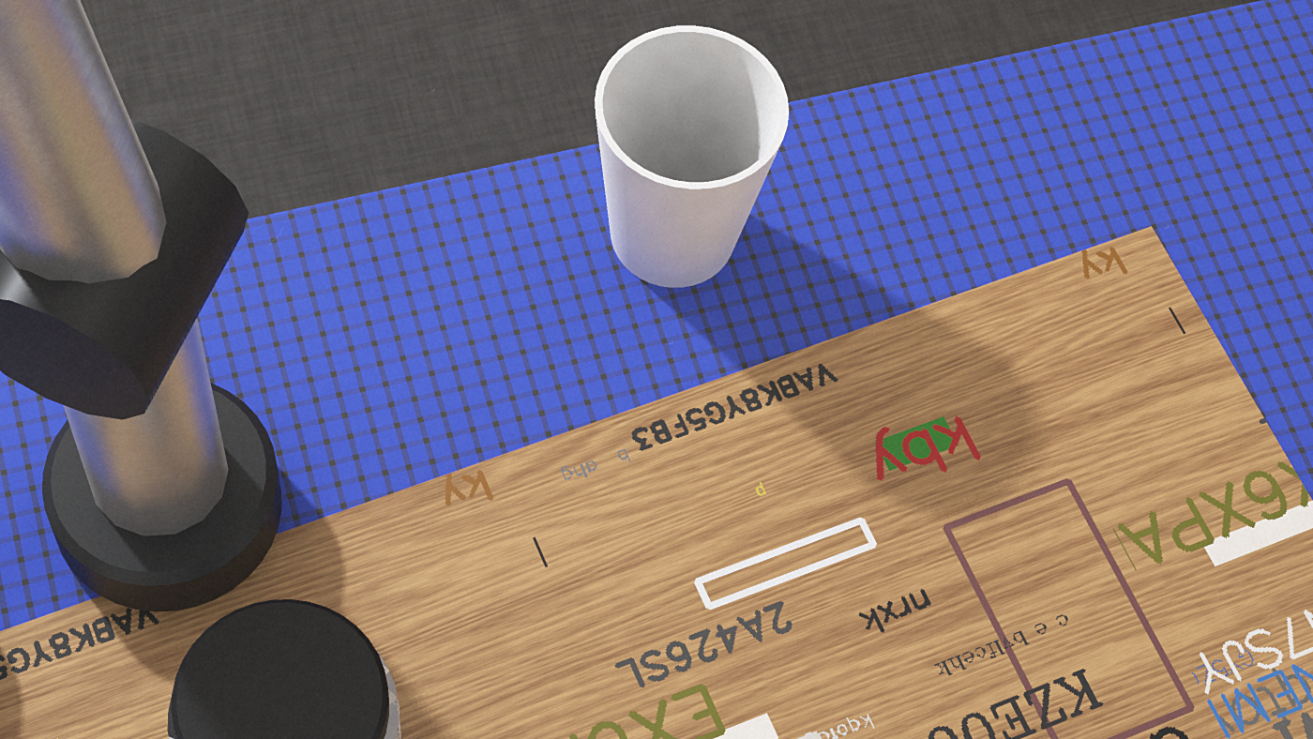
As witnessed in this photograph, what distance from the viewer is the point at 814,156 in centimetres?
107.6

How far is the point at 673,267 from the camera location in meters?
1.019

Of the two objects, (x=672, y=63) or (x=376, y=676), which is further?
(x=672, y=63)

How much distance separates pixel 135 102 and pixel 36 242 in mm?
1138

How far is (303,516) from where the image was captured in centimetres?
97.9

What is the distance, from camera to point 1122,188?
1079 millimetres

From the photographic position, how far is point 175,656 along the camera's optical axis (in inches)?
37.27

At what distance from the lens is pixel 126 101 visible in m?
1.844

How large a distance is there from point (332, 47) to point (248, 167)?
4.95 inches

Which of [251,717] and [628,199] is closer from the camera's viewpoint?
[251,717]

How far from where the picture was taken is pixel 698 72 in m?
1.000

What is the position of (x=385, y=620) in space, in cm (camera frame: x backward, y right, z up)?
(-96.0, -10.8, -10.0)

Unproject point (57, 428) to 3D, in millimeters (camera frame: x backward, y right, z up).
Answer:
(-989, -245, -24)

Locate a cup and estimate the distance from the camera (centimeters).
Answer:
(686, 134), 103.3 centimeters

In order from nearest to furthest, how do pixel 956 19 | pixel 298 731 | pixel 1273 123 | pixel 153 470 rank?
pixel 298 731
pixel 153 470
pixel 1273 123
pixel 956 19

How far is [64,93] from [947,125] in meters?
0.500

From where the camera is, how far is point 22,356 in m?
0.789

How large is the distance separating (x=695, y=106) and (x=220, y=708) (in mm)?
342
